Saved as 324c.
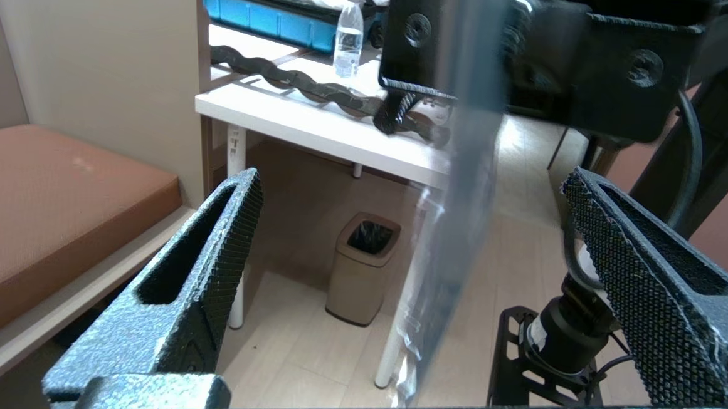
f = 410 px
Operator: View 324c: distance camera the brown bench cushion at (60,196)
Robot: The brown bench cushion at (60,196) lies at roughly 30.3 inches from the camera.
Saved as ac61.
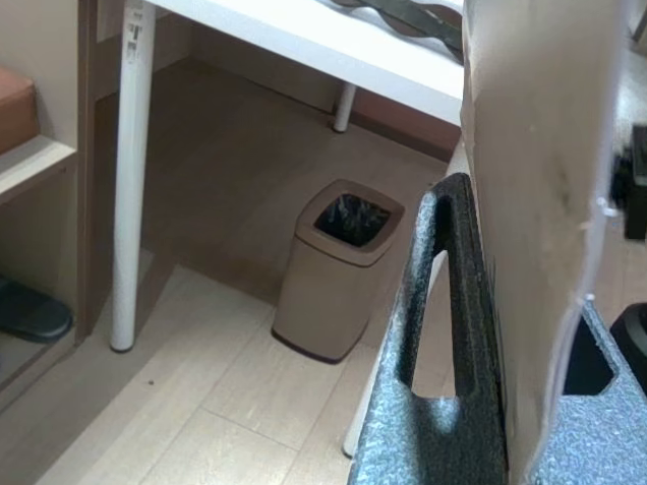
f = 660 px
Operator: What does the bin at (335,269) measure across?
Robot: The estimated width of the bin at (335,269) is 6.6 inches.
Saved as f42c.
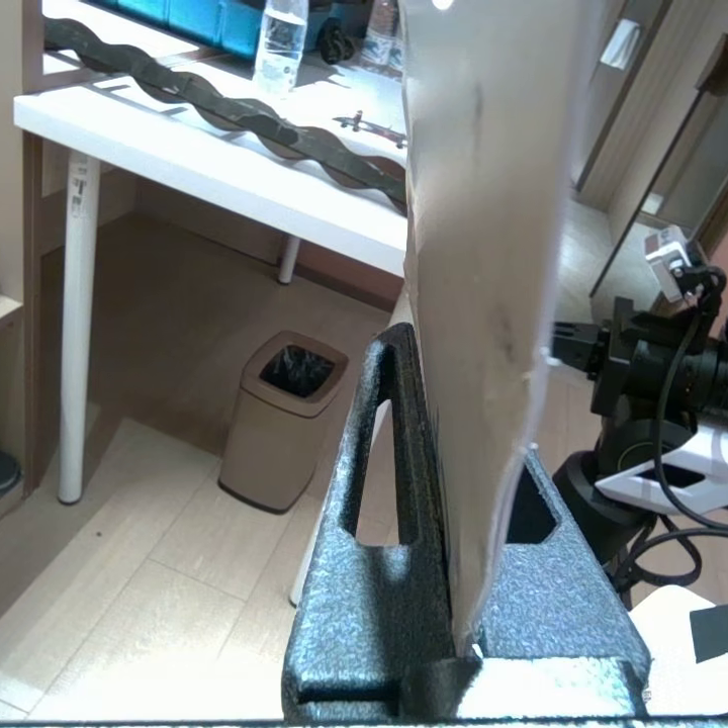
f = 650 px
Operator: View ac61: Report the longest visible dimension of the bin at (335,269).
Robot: At full length, the bin at (335,269) measures close to 13.9 inches.
